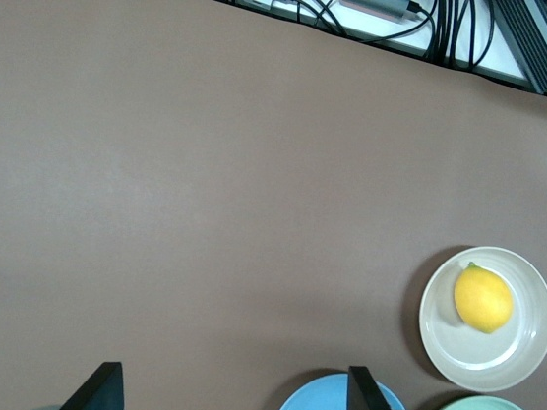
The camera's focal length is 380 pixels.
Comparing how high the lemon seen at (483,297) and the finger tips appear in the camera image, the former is higher.
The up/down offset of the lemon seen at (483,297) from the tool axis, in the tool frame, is 0.036 m down.
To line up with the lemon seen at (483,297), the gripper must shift right.
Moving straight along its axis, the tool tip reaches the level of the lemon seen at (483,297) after 0.304 m.
